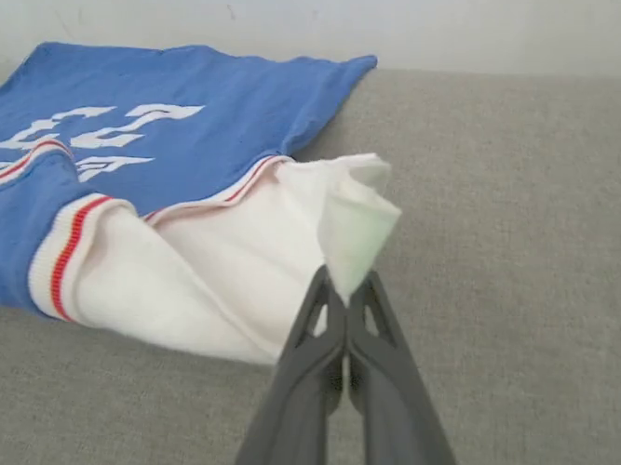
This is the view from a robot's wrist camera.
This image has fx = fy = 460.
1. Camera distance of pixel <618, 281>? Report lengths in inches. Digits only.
8.4
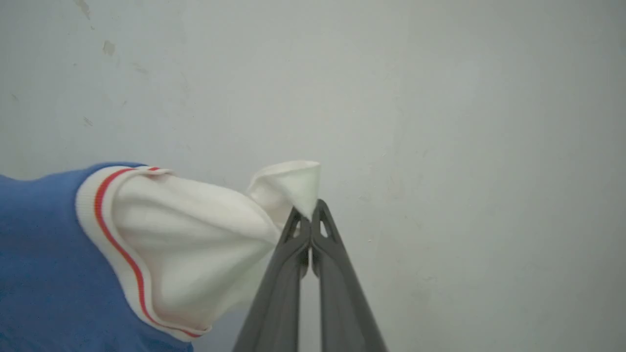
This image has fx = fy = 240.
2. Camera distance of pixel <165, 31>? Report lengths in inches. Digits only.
10.2
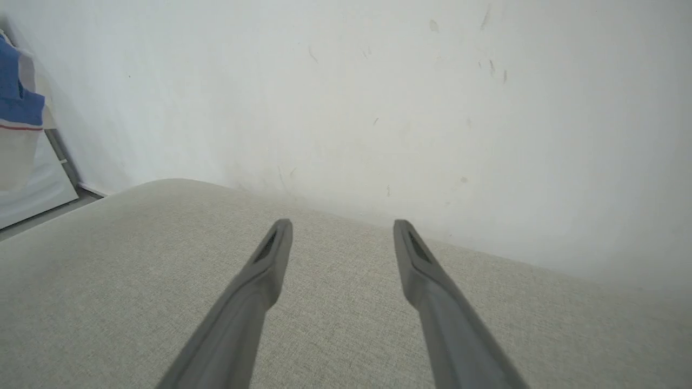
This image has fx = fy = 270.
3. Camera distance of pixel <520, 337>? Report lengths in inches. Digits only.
8.6
